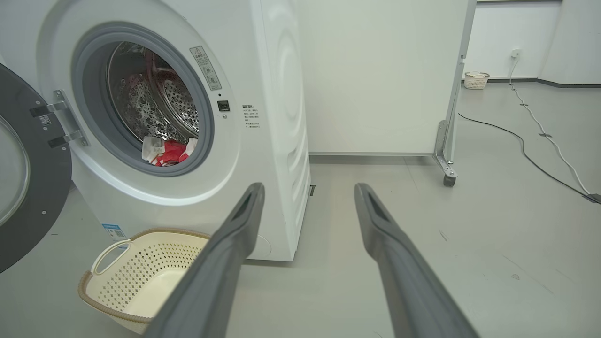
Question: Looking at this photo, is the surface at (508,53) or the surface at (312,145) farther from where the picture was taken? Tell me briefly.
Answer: Looks like the surface at (508,53).

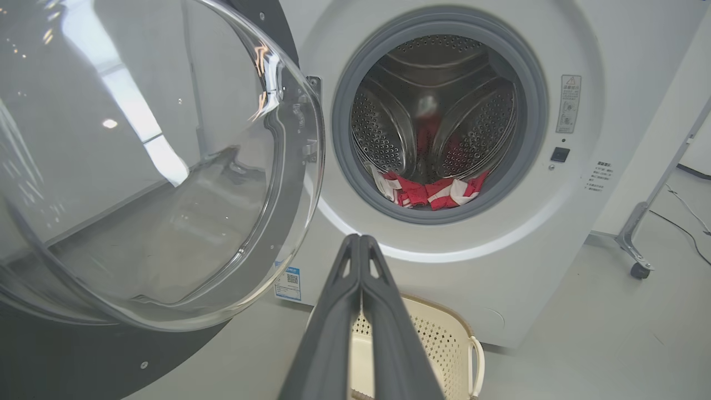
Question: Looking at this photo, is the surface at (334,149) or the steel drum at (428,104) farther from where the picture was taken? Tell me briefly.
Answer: Looks like the steel drum at (428,104).

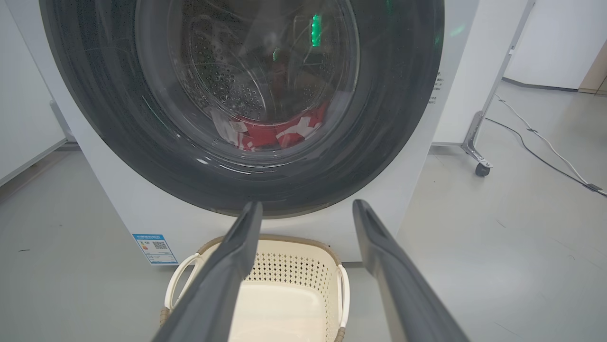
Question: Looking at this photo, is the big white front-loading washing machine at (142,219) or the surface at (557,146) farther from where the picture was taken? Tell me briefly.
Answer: Looks like the surface at (557,146).

